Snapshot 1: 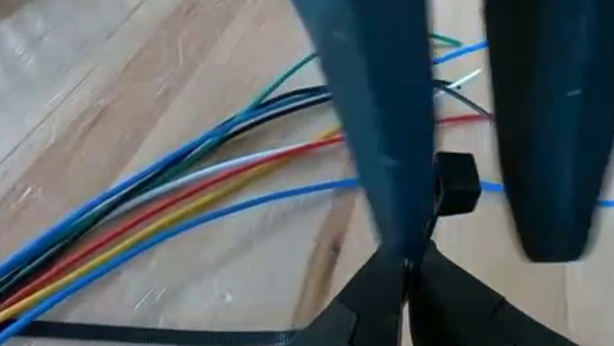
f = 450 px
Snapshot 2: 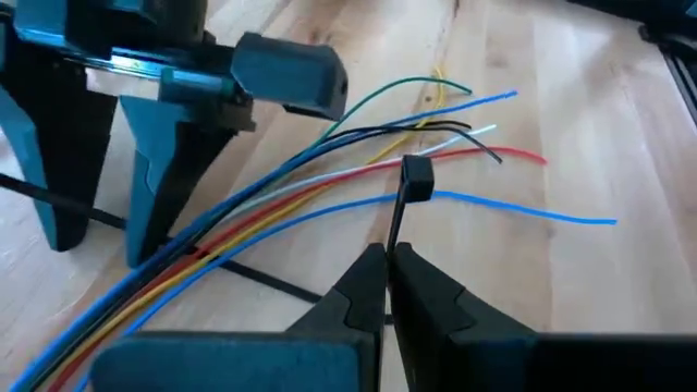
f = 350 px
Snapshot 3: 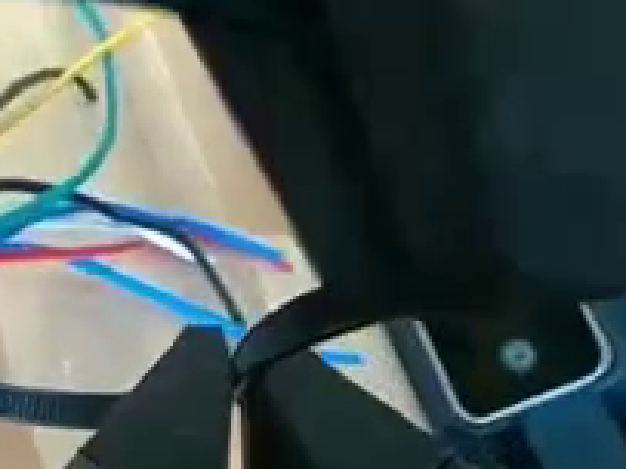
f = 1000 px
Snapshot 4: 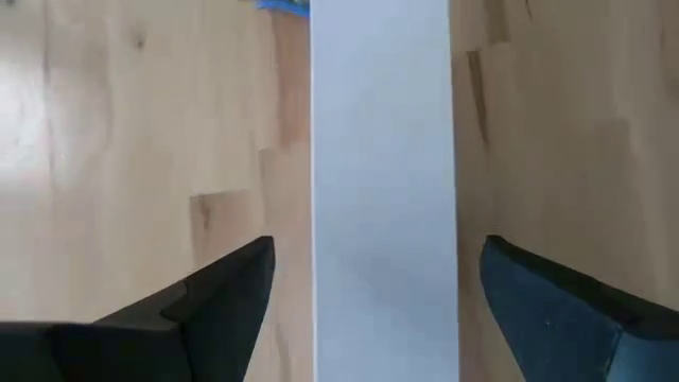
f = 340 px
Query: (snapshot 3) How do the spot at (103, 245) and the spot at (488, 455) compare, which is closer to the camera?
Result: The spot at (103, 245)
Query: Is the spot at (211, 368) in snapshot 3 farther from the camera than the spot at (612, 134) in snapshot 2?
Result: No
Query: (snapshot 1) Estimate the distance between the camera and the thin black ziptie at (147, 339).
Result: 149 millimeters
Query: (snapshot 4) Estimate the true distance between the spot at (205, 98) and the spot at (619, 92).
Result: 210 millimeters
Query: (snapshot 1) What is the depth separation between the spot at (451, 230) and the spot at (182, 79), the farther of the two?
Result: 36 millimeters
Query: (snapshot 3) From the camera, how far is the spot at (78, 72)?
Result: 247 millimeters
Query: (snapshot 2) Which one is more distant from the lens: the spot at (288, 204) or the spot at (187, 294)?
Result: The spot at (288, 204)
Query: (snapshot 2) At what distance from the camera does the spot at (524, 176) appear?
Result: 236 millimeters
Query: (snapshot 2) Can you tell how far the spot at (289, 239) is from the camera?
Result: 186 millimeters
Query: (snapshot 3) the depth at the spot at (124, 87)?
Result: 260 millimeters
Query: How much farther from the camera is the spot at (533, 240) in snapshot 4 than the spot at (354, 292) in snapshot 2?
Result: 90 millimeters
